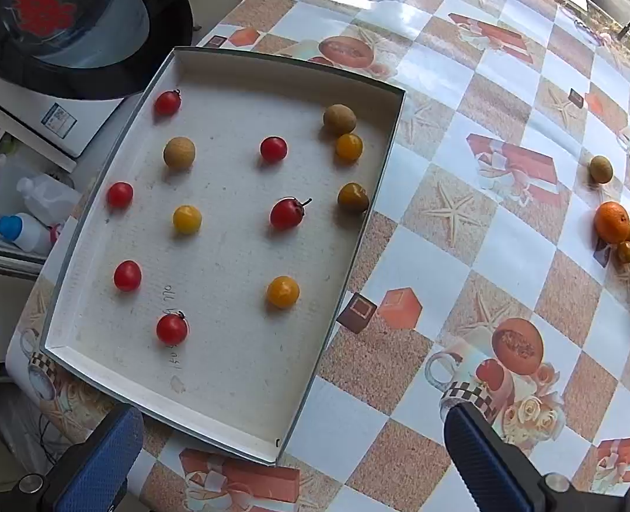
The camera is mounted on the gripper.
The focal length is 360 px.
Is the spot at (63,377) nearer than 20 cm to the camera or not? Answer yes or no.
no
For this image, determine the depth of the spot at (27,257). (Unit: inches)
19.3 in
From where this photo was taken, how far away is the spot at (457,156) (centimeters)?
28.0 cm
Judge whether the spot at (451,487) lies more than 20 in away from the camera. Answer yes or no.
no
